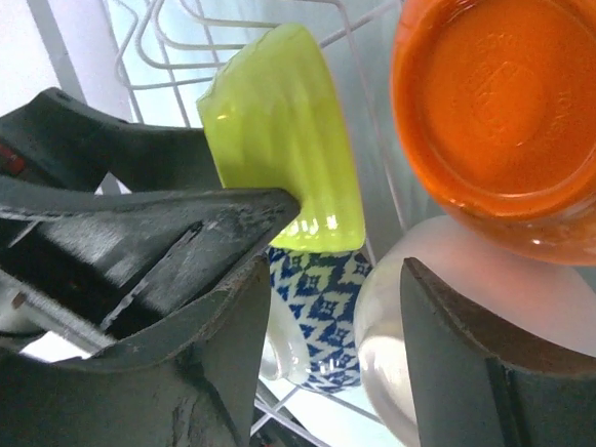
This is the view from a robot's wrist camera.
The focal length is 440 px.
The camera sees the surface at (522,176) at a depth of 9.9 centimeters.
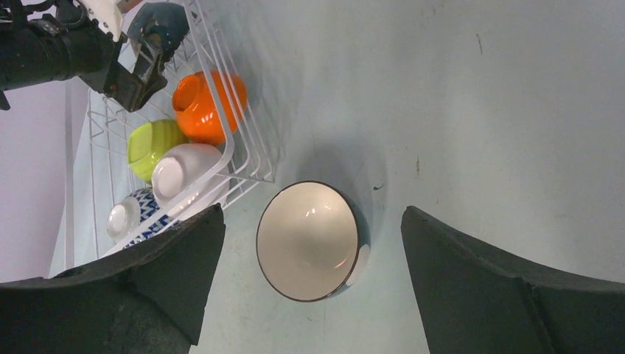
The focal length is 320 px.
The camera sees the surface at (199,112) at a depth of 41.0 centimeters.
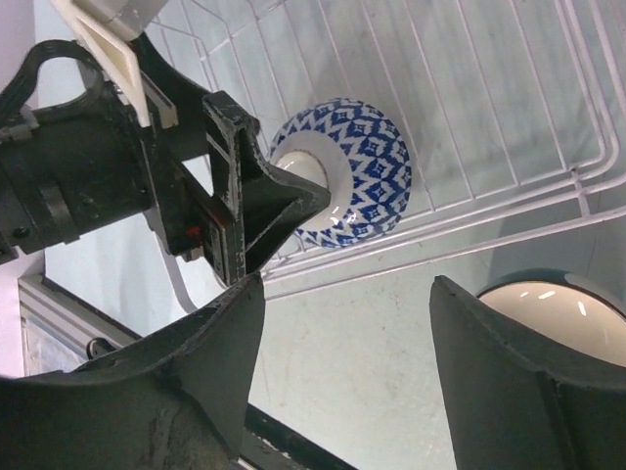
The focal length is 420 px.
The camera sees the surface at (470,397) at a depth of 9.6 centimeters.
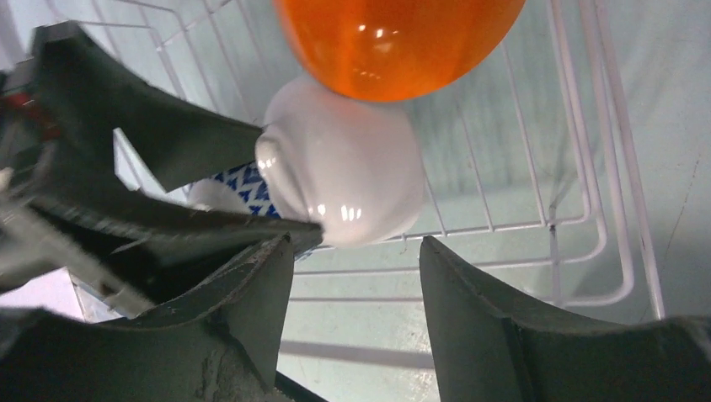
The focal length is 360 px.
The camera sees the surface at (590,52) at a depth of 18.1 centimeters.
